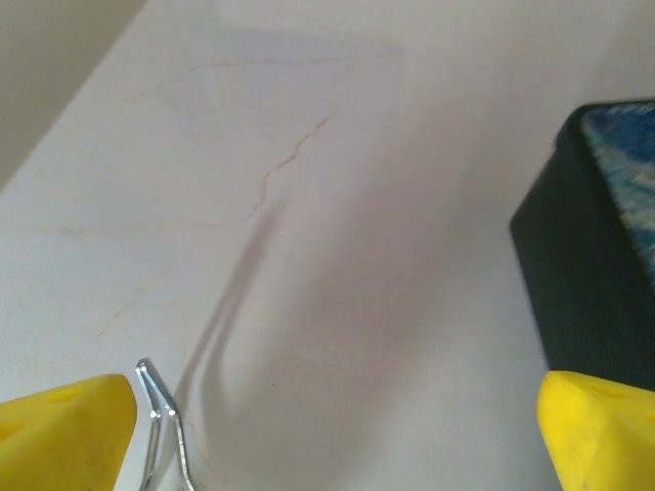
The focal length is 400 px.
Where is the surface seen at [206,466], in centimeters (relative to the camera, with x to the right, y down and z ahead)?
(-5.8, 10.6, 19.1)

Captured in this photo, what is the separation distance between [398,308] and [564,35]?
0.27 m

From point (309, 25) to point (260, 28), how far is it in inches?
1.70

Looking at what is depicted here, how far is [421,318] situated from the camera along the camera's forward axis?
217mm

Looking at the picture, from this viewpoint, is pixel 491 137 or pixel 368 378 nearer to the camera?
pixel 368 378

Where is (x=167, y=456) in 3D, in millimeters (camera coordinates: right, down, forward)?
(-78, 102, 192)

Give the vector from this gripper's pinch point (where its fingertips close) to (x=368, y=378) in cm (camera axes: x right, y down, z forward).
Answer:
(1.9, 3.3, 11.1)

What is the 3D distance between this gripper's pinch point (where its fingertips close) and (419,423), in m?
0.12

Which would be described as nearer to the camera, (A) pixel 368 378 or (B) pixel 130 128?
(A) pixel 368 378

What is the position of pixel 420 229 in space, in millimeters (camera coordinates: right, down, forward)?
(55, -9, 243)

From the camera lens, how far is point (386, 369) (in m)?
0.21

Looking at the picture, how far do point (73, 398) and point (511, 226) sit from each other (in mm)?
227

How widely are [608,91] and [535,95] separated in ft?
0.17

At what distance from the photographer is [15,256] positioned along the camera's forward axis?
10.04 inches

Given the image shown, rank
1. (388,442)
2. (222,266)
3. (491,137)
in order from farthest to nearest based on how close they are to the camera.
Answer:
(491,137) → (222,266) → (388,442)

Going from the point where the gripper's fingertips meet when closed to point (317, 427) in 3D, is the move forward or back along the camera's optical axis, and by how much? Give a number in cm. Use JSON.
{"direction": "forward", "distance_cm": 10.2}

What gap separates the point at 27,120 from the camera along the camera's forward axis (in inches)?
12.49

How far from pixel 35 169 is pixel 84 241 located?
8.4 centimetres

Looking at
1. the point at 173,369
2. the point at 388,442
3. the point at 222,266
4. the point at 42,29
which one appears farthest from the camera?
the point at 42,29

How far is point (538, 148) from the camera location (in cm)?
26.5

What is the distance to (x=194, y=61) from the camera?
1.094ft

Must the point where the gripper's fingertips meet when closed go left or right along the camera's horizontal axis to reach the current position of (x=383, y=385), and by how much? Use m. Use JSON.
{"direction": "right", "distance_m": 0.026}

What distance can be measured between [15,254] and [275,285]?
0.17 metres

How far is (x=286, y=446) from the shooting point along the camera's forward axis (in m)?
0.19

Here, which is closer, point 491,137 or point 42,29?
point 491,137

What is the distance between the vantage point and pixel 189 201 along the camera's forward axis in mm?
266

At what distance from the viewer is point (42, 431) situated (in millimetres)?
67
